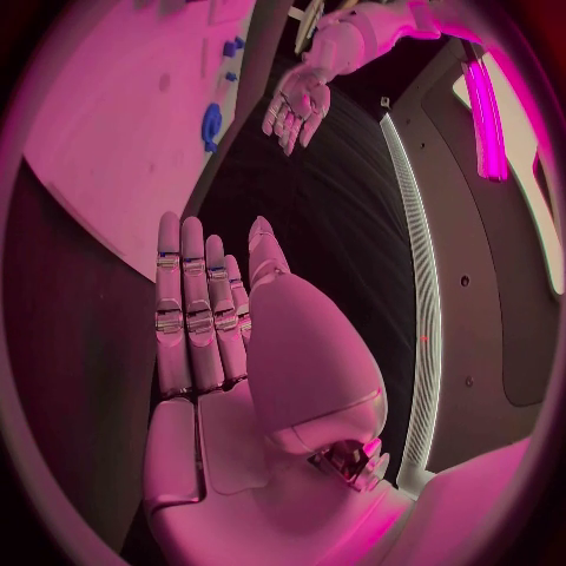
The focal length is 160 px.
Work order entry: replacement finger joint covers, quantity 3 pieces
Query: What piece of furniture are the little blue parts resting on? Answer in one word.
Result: Table
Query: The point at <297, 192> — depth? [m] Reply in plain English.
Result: From the viewpoint of this photo, the point at <297, 192> is 0.923 m away.
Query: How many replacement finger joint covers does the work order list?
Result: The work order lists 3 pieces.
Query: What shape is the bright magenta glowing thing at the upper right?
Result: It is a long, narrow, slightly curved strip.
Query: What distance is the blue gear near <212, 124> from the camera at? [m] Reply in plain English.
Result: The camera is separated from the blue gear near <212, 124> by 0.234 m.
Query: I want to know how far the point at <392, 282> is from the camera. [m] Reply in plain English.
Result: The estimated depth of the point at <392, 282> from the camera is 1.029 m.
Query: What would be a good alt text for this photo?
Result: A fisheye view tinted pink shows two robotic hands near a pale tabletop with a few blue parts on it.
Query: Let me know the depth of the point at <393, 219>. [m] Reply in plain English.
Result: The camera is separated from the point at <393, 219> by 1.228 m.
